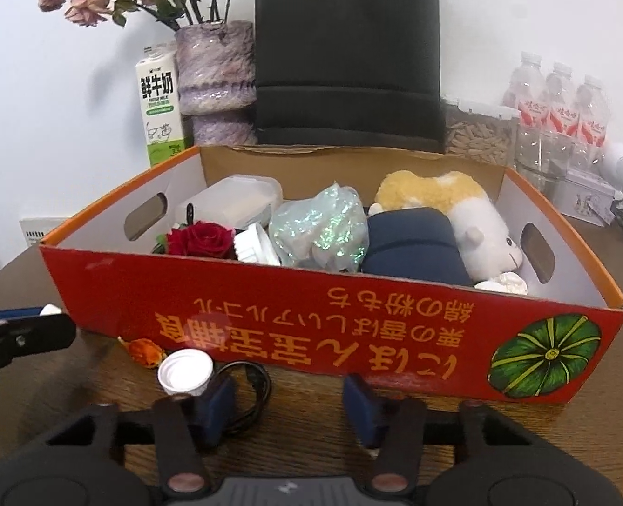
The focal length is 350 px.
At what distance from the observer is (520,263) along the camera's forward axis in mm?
238

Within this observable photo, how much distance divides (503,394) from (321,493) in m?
0.14

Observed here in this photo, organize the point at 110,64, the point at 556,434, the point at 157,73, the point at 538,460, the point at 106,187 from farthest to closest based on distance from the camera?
1. the point at 106,187
2. the point at 110,64
3. the point at 157,73
4. the point at 556,434
5. the point at 538,460

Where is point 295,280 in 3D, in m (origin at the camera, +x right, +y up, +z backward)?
(-0.006, -0.011, -0.138)

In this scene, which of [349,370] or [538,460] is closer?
[538,460]

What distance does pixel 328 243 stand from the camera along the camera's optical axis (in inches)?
8.47

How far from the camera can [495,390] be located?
14.9 cm

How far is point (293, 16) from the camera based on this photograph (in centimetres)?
40.3

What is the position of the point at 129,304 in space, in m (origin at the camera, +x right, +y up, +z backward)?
(-0.100, -0.026, -0.170)

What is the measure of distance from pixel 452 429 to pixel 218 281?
0.359ft

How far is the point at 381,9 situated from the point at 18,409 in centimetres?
55.1

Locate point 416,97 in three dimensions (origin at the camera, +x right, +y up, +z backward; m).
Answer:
(0.140, 0.211, -0.415)

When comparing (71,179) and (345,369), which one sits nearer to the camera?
(345,369)

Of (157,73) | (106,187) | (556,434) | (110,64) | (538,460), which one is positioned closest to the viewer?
(538,460)

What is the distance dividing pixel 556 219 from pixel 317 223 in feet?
0.56

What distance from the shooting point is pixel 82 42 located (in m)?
0.57

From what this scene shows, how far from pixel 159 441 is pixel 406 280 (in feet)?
0.33

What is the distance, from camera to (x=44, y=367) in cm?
17.3

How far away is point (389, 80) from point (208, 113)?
27.0cm

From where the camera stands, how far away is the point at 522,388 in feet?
0.47

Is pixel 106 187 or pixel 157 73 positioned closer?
pixel 157 73

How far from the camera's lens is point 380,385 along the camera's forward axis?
164 millimetres

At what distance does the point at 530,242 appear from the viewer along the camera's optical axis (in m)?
0.24
